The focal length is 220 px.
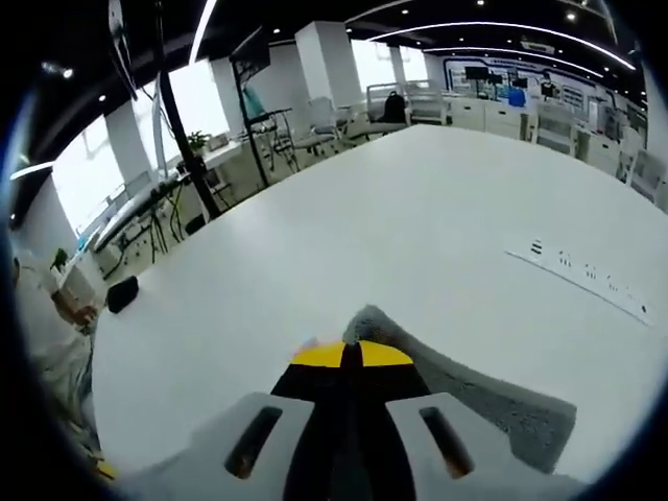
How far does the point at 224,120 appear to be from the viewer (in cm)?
339.5

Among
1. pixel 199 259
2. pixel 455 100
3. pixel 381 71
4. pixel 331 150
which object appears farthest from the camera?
pixel 381 71

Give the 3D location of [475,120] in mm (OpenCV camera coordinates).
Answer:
(1385, -1302, 1778)

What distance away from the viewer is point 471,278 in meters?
0.176

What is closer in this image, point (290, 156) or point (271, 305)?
point (271, 305)

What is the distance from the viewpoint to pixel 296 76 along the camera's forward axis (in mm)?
3773

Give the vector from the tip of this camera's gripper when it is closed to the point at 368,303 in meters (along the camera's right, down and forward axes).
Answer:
(0.009, -0.004, 0.054)

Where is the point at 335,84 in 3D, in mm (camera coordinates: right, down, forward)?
(-174, -2939, 3309)

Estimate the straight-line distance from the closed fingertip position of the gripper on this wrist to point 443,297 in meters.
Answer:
0.082

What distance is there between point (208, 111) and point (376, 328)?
186.20 inches

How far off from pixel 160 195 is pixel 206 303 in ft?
1.058

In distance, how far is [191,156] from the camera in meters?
0.472

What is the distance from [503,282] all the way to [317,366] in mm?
176

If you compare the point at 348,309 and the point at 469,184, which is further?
the point at 469,184

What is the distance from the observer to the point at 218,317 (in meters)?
0.195

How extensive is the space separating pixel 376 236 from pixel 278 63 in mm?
5214

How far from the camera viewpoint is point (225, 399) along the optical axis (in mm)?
124

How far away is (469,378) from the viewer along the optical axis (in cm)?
11.0

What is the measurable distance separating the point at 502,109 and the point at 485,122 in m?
0.266

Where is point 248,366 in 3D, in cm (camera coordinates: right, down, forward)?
(-7.9, 10.2, 14.8)

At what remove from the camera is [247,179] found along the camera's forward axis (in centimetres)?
245.8

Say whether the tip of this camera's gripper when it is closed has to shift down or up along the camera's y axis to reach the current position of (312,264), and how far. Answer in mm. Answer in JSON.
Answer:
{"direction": "up", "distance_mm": 32}

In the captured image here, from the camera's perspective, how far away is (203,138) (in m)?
2.162

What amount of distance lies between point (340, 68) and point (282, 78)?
1350 millimetres

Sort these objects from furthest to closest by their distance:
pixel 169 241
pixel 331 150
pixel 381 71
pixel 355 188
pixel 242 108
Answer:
1. pixel 381 71
2. pixel 331 150
3. pixel 169 241
4. pixel 242 108
5. pixel 355 188

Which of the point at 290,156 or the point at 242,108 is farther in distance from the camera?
the point at 290,156

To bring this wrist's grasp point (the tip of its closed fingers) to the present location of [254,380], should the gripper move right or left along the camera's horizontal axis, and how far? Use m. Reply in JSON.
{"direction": "left", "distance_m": 0.083}
